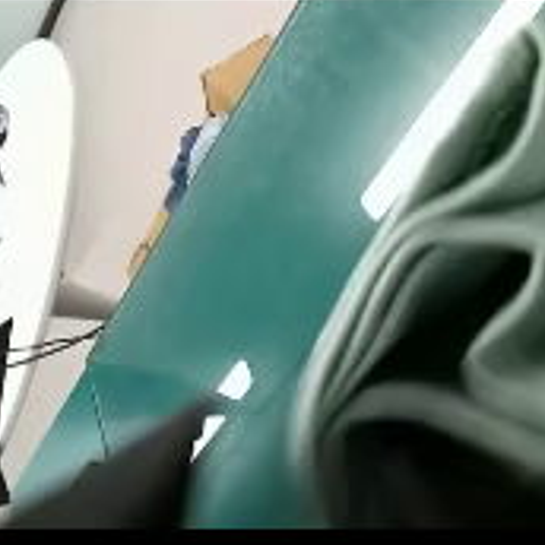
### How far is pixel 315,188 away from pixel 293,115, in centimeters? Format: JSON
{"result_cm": 6.2}

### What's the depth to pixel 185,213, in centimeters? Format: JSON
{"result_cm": 54.8}

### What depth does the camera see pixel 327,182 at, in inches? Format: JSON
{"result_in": 16.6}

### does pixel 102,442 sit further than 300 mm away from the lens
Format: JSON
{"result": true}

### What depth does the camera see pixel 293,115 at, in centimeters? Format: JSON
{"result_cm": 46.3}

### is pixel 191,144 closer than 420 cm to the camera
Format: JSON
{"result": true}

